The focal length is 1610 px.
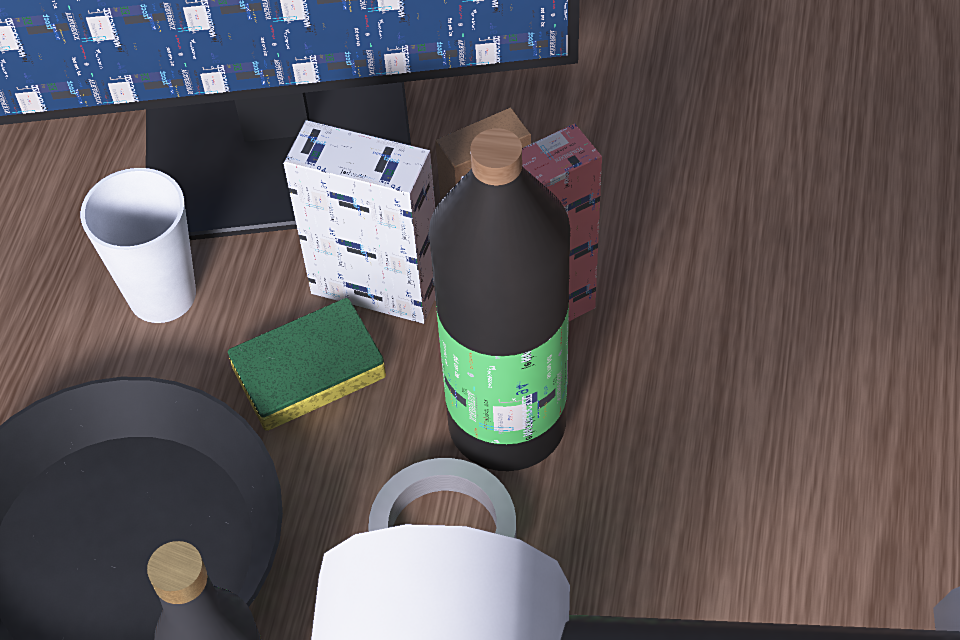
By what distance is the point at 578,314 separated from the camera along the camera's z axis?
124.0 centimetres

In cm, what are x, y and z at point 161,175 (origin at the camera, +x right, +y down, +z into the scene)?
(-23.6, -10.7, 119.2)

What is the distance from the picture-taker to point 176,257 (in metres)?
1.193

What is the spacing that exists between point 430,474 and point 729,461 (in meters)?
0.218

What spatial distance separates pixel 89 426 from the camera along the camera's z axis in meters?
1.183

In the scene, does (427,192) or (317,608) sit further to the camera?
(427,192)

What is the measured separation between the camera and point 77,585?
1.127m

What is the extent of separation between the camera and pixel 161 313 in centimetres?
124.1

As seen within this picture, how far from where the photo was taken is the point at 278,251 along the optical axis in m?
1.288

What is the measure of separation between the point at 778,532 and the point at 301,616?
33.9 centimetres

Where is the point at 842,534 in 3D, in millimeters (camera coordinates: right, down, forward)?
(255, 151, 1133)

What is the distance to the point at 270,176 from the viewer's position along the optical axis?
4.326ft

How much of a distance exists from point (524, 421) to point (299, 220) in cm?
22.8

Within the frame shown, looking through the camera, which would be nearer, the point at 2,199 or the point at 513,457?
the point at 513,457

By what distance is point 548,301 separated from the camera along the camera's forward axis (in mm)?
1010

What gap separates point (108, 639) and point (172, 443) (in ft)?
0.511

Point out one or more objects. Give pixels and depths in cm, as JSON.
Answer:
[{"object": "cup", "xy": [138, 220], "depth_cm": 123.4}, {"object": "box", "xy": [364, 219], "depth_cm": 115.4}]
